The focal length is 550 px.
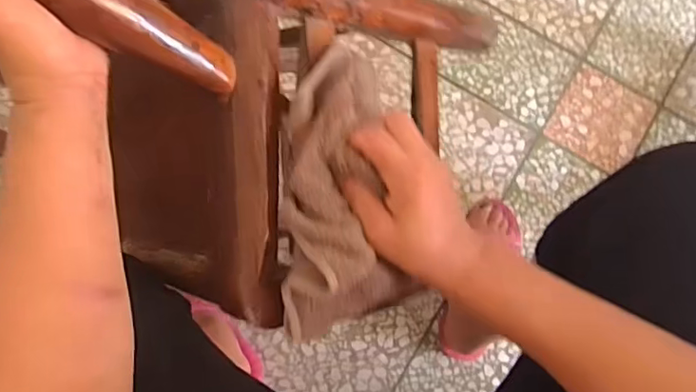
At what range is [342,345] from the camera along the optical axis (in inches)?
32.13

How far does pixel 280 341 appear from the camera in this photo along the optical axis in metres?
0.809

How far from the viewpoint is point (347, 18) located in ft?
1.427

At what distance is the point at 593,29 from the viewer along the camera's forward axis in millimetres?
936

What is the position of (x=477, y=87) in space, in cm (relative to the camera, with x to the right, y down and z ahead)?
(21.0, -17.6, 90.4)

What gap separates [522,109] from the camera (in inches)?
35.50

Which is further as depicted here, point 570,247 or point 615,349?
point 570,247

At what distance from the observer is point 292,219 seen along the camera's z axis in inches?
14.67

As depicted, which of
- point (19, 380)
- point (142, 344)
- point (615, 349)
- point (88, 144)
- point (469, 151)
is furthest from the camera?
point (469, 151)

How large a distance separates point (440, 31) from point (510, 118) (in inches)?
16.73

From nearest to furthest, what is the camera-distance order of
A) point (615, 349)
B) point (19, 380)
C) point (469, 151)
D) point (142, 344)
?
point (19, 380) → point (615, 349) → point (142, 344) → point (469, 151)

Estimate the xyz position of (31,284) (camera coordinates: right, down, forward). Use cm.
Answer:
(-16.4, 4.6, 28.6)

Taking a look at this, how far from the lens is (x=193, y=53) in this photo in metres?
0.340

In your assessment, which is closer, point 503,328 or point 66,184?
point 66,184

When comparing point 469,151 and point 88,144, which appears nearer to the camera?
point 88,144

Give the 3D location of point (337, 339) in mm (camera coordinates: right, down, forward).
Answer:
(-16, 211, 817)

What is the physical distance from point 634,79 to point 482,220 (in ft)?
1.220

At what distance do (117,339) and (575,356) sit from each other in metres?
0.285

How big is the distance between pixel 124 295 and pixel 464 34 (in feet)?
1.254

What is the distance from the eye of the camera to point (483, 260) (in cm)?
37.7

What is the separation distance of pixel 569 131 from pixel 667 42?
23.8 cm

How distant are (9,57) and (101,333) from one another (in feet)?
0.505

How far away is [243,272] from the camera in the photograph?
14.73 inches
